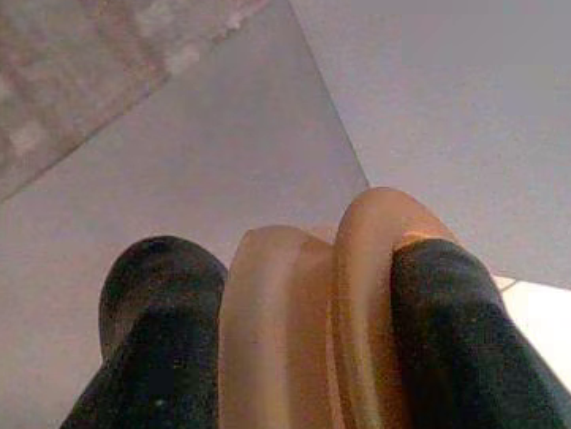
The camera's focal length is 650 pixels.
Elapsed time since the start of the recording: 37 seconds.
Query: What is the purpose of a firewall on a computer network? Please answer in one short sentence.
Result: A firewall monitors network traffic and blocks connections that its rules do not permit.
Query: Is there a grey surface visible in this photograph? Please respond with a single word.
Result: Yes
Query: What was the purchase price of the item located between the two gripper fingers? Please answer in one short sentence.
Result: The price of the item cannot be determined from the photograph.
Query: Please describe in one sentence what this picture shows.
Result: The picture shows two dark gripper fingers on either side of a smooth, tan-orange item with rounded edges, with plain grey surfaces and a mottled brownish area behind.
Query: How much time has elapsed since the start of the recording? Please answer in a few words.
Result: 37 seconds.
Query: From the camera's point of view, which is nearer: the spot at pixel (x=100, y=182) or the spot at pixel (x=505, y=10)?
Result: The spot at pixel (x=505, y=10)
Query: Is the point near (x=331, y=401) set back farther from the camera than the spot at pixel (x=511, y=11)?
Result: Nope
